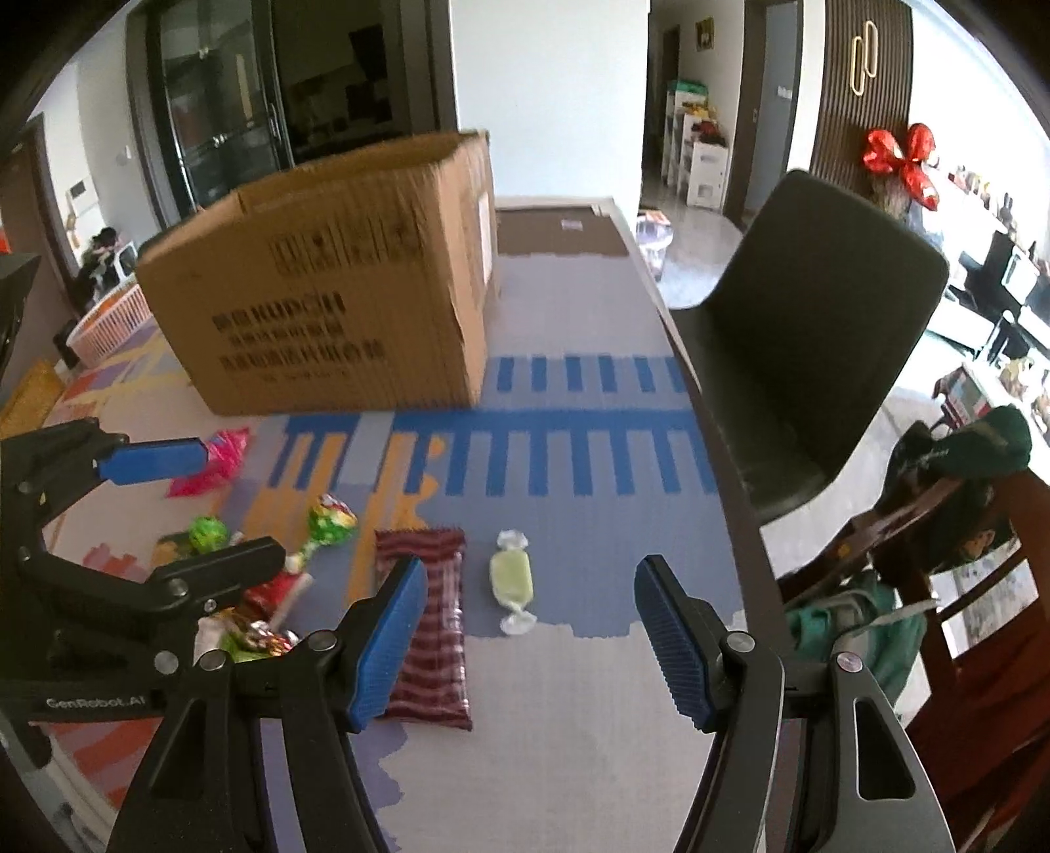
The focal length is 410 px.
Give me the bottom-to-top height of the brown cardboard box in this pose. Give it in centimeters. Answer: around 15.0 centimetres
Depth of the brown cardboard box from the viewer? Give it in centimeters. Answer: around 17.3 centimetres
